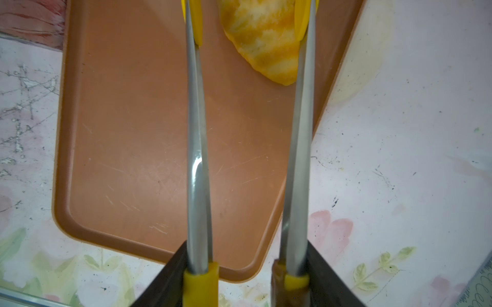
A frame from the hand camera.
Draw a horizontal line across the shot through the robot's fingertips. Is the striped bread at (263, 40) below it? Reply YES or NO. NO
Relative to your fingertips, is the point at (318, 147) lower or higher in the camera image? higher
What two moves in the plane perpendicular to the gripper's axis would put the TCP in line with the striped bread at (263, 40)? right: 1.6cm and up: 10.1cm
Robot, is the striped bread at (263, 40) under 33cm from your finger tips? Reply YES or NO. YES
